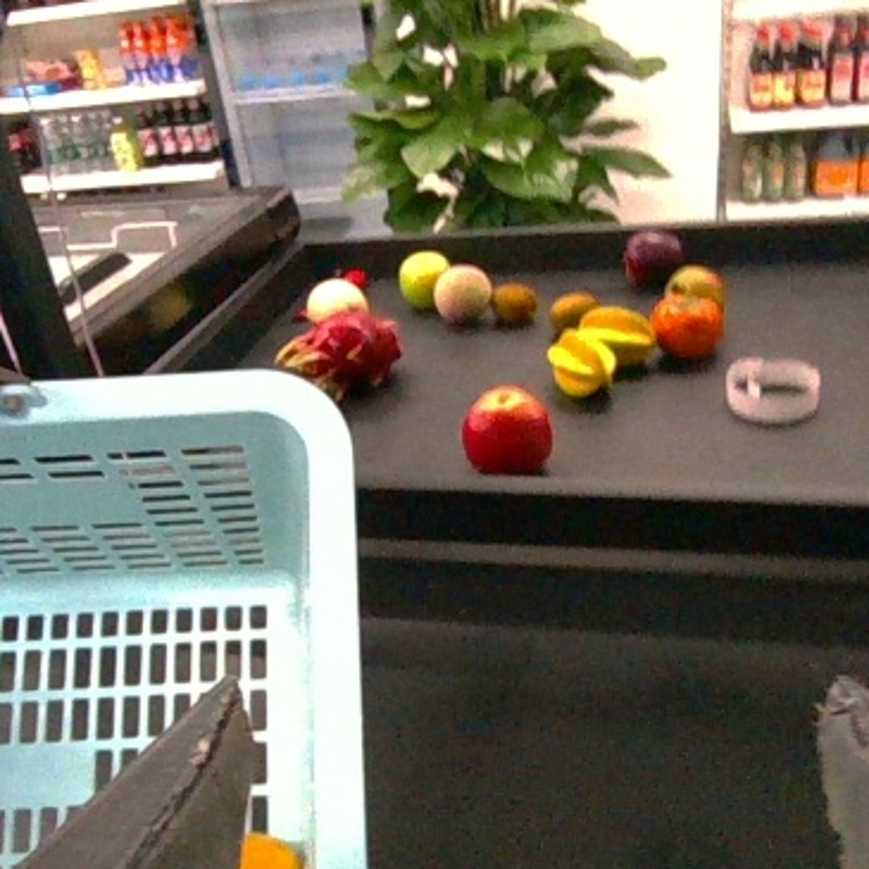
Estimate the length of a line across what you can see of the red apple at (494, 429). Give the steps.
Real size: about 8.9 cm
Edges: (463, 429), (551, 429)
Size in the image = 551 - 463 = 88 px
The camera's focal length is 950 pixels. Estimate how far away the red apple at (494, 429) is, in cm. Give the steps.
Distance = focal length * real size / size in the image = 950 * 8.9 / 88 = 96.1 cm
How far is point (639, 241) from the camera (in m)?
1.32
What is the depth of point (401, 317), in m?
1.36
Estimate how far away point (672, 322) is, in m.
1.13
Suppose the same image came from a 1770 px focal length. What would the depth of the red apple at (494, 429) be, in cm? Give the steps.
Distance = focal length * real size / size in the image = 1770 * 8.9 / 88 = 179.0 cm
